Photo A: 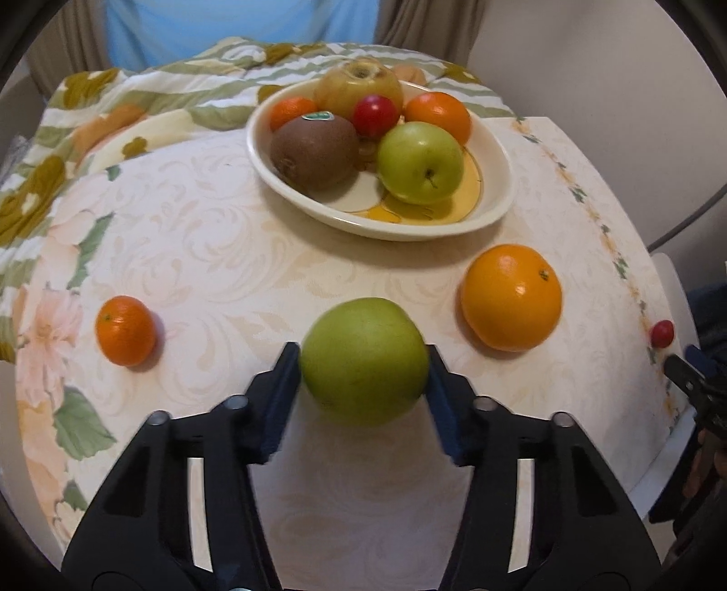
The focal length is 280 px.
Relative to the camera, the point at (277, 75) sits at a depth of 65.8cm.
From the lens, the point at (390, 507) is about 10.0cm away.
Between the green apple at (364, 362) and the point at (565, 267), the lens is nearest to the green apple at (364, 362).
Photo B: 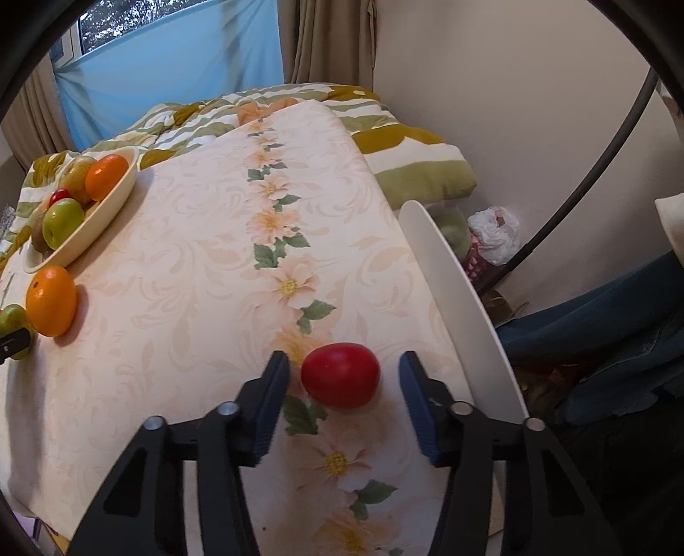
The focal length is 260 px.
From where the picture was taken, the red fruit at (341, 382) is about 10.3cm away.
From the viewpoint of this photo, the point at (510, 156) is 49.0cm away.
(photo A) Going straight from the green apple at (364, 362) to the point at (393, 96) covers 18.5cm.
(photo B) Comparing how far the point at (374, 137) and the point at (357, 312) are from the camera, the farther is the point at (374, 137).
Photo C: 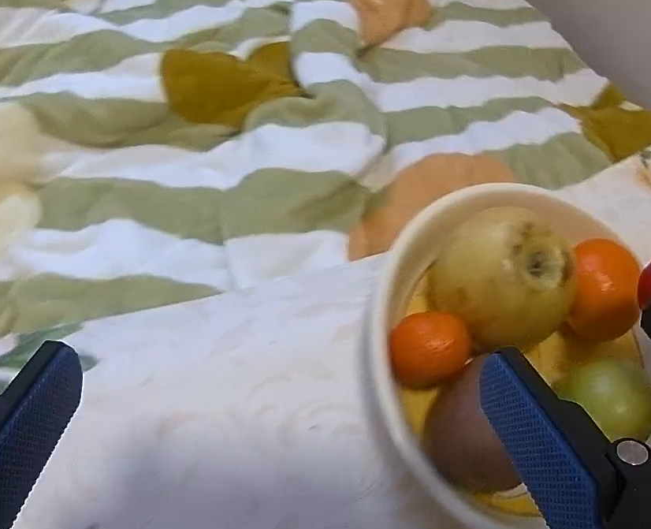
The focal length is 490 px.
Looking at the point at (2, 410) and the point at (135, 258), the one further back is the point at (135, 258).
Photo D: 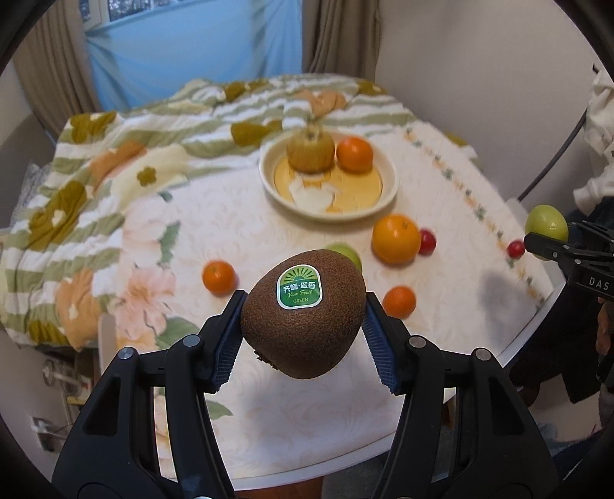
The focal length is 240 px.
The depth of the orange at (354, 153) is 32.9cm.
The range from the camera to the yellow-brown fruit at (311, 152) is 31.6cm.
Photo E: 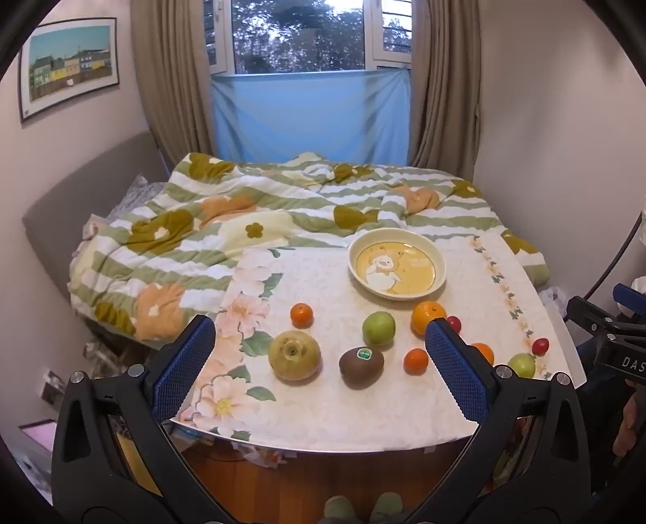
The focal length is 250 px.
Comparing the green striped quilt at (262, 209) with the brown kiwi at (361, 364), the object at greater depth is the green striped quilt.
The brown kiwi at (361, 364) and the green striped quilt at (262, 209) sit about 85.0cm from each other.
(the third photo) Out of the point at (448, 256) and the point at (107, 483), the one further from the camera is the point at (448, 256).
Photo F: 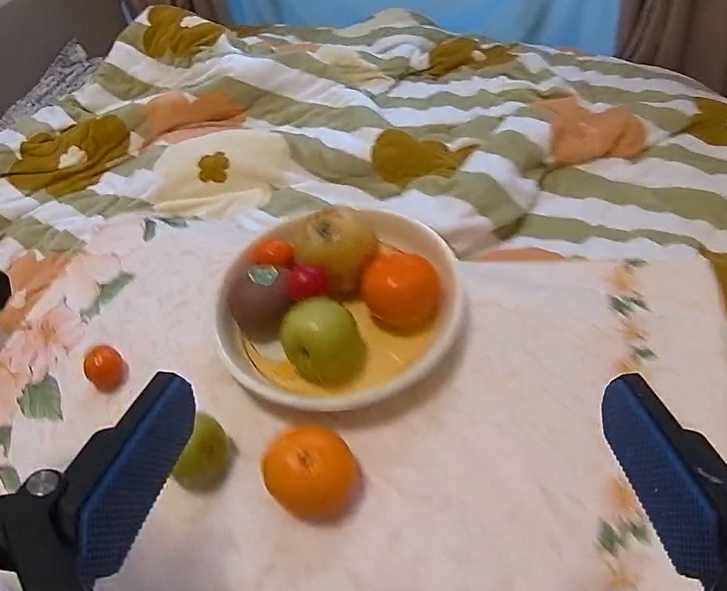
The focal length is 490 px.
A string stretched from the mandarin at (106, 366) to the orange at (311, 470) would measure 21.0cm.
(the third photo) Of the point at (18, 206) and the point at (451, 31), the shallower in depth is the point at (18, 206).
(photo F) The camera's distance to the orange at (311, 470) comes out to 27.3cm.
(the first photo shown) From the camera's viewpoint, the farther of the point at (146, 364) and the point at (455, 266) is the point at (455, 266).
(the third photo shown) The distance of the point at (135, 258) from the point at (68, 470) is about 26.9cm.
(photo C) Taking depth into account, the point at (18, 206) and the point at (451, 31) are 72.3cm apart.
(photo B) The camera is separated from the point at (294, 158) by 22.4cm.
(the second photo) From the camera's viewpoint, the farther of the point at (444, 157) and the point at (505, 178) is the point at (505, 178).
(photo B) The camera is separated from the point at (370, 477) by 9.7cm.
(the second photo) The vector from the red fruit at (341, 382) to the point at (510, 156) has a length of 68.1cm.
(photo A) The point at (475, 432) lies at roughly 6.7cm from the camera.
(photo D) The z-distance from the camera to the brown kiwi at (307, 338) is 8.3cm.
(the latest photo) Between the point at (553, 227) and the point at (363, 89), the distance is 57.0cm.
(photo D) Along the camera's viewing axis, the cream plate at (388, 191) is 31.4cm out.
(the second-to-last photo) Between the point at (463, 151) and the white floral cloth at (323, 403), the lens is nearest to the white floral cloth at (323, 403).
